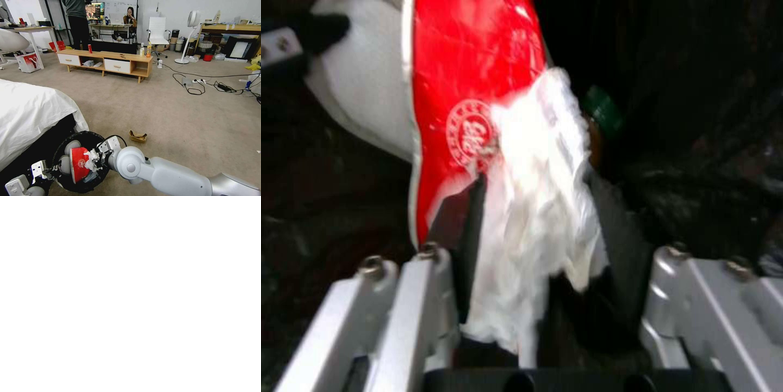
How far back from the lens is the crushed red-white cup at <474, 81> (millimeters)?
182 millimetres from the camera.
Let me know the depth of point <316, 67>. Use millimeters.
Estimated at 172 millimetres.
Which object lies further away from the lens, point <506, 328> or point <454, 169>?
My answer is point <454, 169>.
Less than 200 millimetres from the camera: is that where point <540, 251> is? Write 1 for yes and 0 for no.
1
